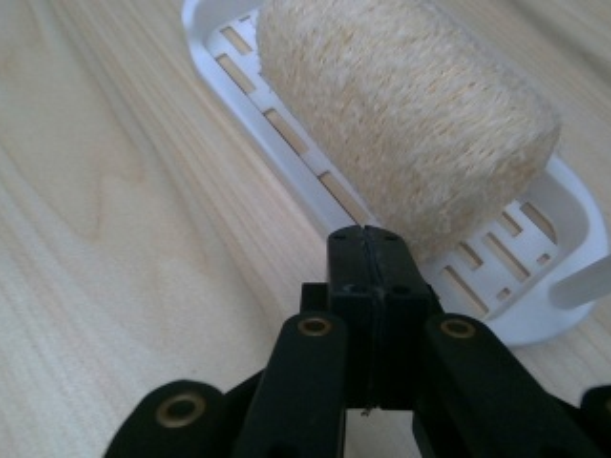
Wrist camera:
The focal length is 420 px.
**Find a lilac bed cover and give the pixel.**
I can't tell, because I don't see any lilac bed cover.

**Find the white tray and give the pixel.**
527,331

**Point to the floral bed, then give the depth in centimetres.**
I can't spot any floral bed.

**Estimate depth: the point at 83,50. Roughly is fine.**
That's 16 cm.

